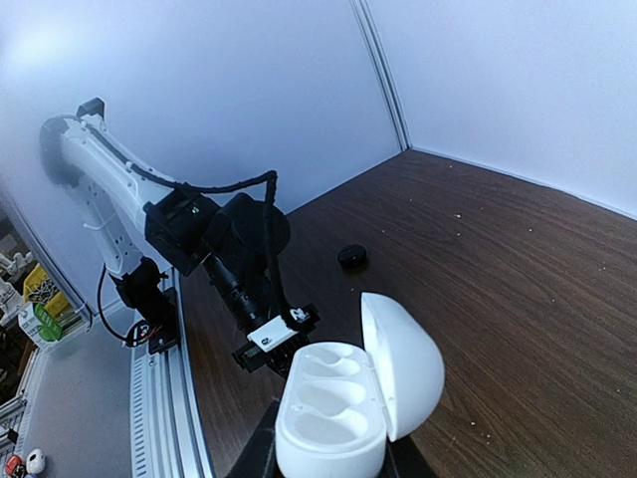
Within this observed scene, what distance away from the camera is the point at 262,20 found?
2.261 ft

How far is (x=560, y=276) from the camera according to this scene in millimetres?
378

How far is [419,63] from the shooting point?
0.728 metres

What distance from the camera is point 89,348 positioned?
63.3 centimetres

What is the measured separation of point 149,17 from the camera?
57.7cm

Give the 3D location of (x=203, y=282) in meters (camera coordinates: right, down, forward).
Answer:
(-0.260, 0.098, 0.699)

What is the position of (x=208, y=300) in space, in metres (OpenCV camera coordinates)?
(-0.227, 0.125, 0.635)

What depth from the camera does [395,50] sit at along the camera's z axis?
77.6 cm

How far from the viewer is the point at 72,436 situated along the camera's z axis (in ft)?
1.347

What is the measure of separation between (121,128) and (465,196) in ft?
2.457

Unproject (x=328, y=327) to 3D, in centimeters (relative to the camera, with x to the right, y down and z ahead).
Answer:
(0.8, 12.8, 47.0)

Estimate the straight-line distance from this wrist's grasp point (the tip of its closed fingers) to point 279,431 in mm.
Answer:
30

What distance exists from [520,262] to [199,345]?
52.7 centimetres

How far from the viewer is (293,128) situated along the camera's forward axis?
824 mm

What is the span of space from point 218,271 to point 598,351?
435 millimetres

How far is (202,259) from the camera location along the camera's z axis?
35.0 centimetres

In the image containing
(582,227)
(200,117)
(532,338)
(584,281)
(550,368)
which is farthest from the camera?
(200,117)

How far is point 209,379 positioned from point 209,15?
2.467 feet

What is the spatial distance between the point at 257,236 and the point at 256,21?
2.126ft

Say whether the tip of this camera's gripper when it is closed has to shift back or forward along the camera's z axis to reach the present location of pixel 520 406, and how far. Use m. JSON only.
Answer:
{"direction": "forward", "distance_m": 0.180}

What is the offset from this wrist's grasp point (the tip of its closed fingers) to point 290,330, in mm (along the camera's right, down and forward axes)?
(-30, 25, 190)

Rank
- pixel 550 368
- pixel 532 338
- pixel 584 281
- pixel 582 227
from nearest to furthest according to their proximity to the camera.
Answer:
pixel 550 368
pixel 532 338
pixel 584 281
pixel 582 227

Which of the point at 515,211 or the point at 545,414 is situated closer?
the point at 545,414

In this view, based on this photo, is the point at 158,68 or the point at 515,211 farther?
the point at 158,68

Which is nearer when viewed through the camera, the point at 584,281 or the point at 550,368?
the point at 550,368

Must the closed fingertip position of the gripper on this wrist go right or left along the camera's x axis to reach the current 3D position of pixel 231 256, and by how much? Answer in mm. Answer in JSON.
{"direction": "left", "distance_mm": 90}

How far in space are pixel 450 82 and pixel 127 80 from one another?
725mm
